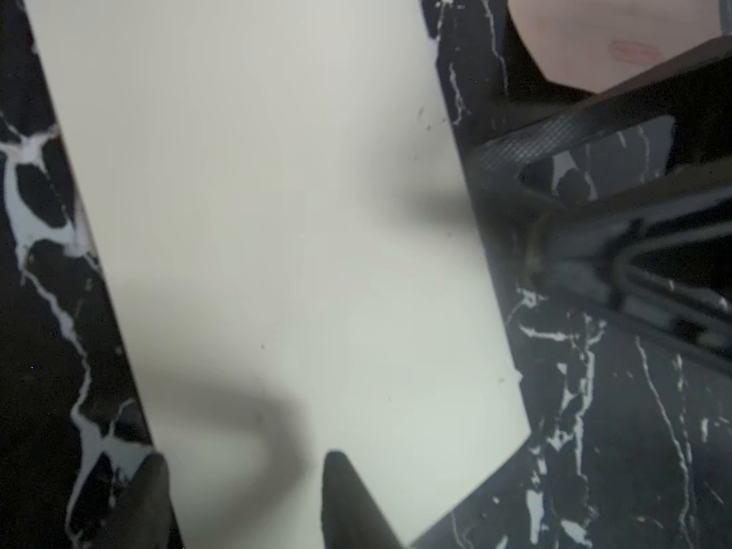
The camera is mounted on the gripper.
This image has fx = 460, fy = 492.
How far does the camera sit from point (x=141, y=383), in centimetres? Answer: ~9.2 centimetres
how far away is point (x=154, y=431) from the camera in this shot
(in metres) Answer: ~0.094 metres
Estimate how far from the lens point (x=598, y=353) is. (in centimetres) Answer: ~18.5 centimetres
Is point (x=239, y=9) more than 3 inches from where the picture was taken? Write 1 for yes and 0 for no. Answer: 1
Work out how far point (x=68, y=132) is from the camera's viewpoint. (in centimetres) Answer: ~8.0 centimetres
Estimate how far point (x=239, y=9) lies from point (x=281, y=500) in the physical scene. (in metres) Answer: ~0.111 metres
